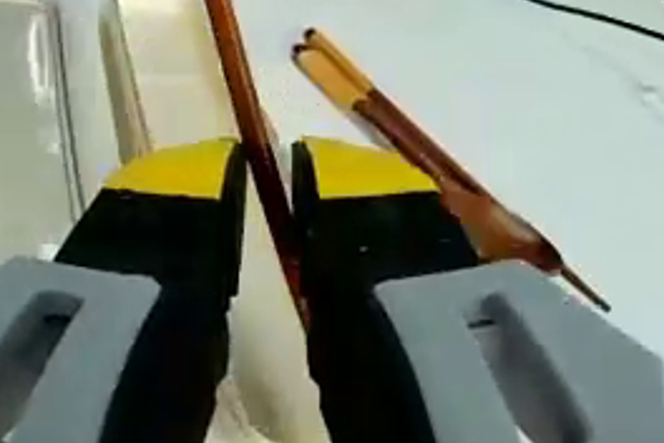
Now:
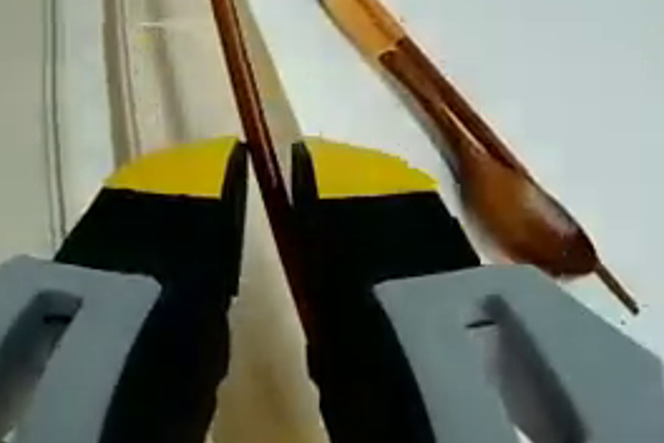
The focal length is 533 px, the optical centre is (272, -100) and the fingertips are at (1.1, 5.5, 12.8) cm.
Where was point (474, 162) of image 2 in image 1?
[443, 188]
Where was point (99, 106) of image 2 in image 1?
[109, 156]
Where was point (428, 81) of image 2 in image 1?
[398, 125]
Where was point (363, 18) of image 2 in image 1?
[334, 74]
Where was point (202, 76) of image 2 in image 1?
[198, 122]
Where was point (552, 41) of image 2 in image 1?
[510, 91]
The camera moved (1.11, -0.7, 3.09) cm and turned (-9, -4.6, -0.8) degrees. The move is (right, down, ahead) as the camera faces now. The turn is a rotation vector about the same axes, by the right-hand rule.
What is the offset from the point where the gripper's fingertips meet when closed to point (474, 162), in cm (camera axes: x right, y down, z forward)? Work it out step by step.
In image 1: (443, 188)
Lens distortion: too large to triangulate
Depth: about 17.4 cm
Right of the camera: about 7.7 cm
Down from the camera: about 10.0 cm
From the fingertips = (right, down, depth) - fingertips = (7.7, 10.0, 17.4) - (1.1, 5.5, 12.8) = (6.6, 4.5, 4.6) cm
If I closed now, would that point be between the fingertips? no
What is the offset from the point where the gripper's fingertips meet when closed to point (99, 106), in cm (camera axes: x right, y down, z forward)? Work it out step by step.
In image 1: (109, 156)
Lens distortion: noticeable, but triangulation still works here
Corrected for the turn = (109, 156) rotated by (9, 4.6, 0.8) degrees = (160, 54)
Parallax in x = 160 - 99 = 61 px
Pixels from centre = 160 - 272 = -112 px
Depth = (focal length * move right - pixels from centre * move ahead) / parallax = (533 * 1.11 - (-112) * 3.09) / 61 = (591.63 - (-346.08)) / 61 = 937.71 / 61 = 15.4 cm
Right of the camera: about -5.5 cm
Down from the camera: about 6.6 cm
From the fingertips = (right, down, depth) - fingertips = (-5.5, 6.6, 15.4) - (1.1, 5.5, 12.8) = (-6.6, 1.1, 2.6) cm
If I closed now, would that point be between the fingertips? no
